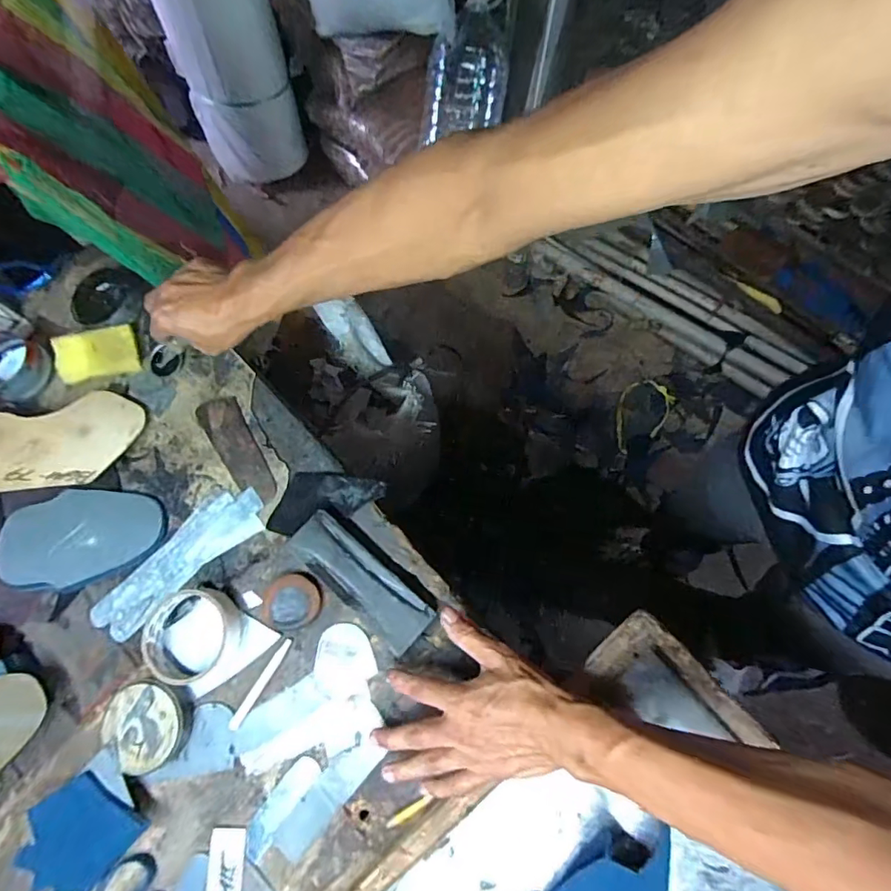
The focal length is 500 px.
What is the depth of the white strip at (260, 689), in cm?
46.5
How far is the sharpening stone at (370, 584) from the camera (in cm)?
47.5
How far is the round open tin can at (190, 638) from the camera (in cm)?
47.9
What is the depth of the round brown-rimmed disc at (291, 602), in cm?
47.8
